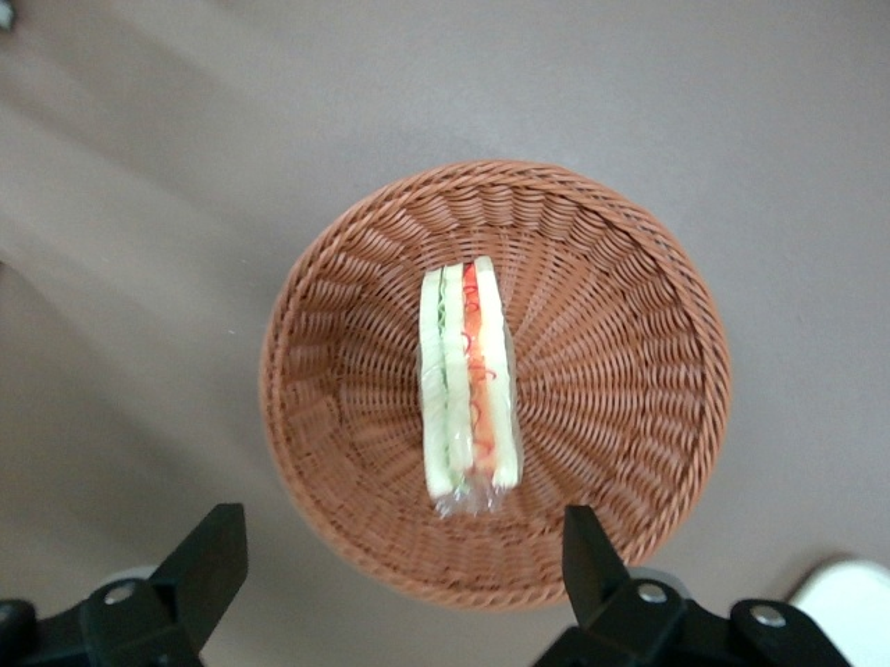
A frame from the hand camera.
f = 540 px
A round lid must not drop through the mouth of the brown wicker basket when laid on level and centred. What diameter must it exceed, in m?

0.272 meters

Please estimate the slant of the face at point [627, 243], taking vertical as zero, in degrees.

24 degrees

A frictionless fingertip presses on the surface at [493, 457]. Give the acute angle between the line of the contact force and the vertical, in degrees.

34 degrees

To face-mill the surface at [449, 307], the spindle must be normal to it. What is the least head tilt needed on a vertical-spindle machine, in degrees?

48 degrees

